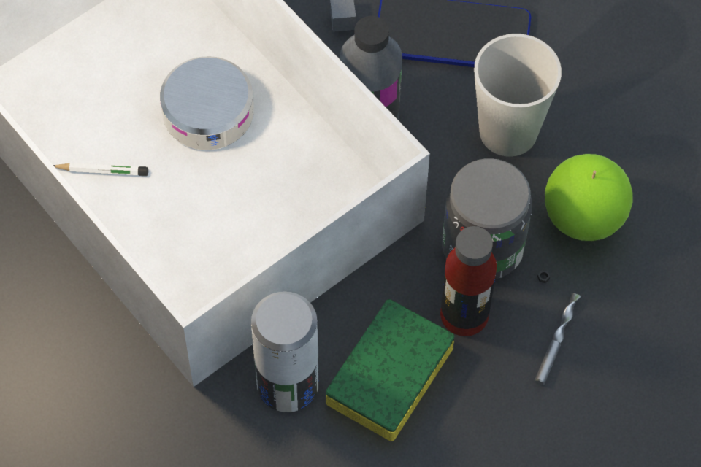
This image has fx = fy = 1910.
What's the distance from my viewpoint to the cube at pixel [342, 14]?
1.81 metres
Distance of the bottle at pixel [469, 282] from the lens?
1.59 metres
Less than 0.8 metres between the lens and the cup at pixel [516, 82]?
no
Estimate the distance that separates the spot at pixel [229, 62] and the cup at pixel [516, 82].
0.26 metres
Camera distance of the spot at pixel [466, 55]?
1.80 metres
